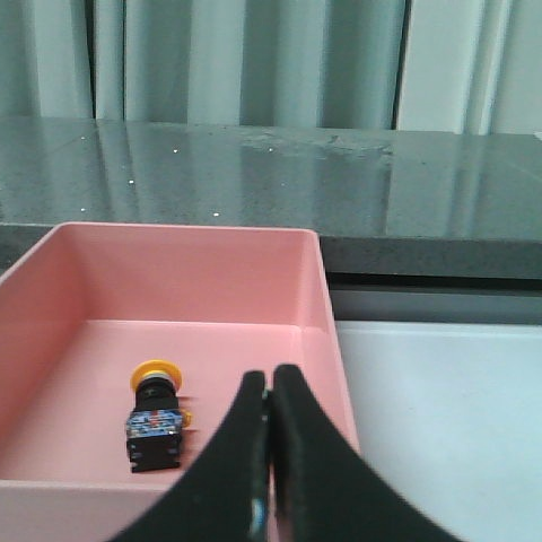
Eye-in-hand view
Question: how far the bin at x=322, y=294 from gripper fingers
Answer: 29.6 cm.

Question: What left-right shift would put the TCP in line with the button at x=156, y=413?
Answer: Left by 8.0 cm.

Question: What is the forward (approach-axis) distance from the jaw tips to the button at x=156, y=413?
Answer: 22.1 cm.

